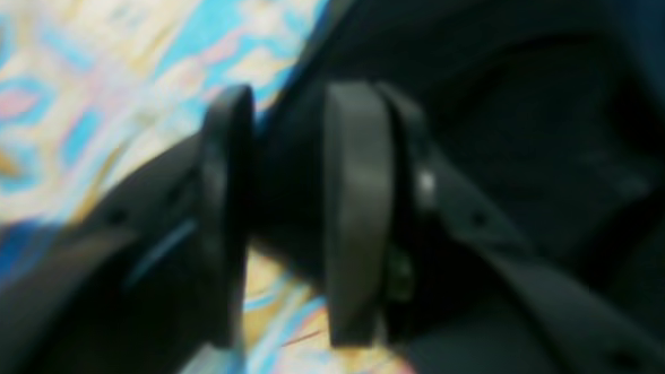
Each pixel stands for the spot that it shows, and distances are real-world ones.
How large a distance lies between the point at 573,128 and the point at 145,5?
0.164m

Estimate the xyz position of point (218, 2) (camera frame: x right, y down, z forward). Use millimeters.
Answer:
(-40, -65, 211)

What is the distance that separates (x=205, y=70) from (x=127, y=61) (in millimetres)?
26

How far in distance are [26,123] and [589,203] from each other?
0.673 feet

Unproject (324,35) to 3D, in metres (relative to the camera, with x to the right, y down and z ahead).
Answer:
(-0.003, -0.055, 0.220)

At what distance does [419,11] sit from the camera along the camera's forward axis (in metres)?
0.214

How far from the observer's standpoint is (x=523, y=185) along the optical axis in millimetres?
233

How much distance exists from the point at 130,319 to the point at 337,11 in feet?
0.544

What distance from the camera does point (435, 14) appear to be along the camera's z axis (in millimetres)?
215

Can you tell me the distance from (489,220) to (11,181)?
0.529 feet

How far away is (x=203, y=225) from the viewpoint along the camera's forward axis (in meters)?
0.089

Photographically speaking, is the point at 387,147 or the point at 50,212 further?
the point at 50,212

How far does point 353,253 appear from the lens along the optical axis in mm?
94

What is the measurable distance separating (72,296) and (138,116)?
0.144 meters

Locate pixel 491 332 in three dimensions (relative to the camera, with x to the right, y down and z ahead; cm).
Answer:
(2.0, 1.8, 8.0)

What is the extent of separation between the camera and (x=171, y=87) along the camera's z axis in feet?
0.682

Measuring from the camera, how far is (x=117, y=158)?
20.3 cm

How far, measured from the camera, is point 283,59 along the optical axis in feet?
0.729

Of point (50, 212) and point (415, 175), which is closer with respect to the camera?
point (415, 175)

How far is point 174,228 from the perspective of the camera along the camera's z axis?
3.35 inches
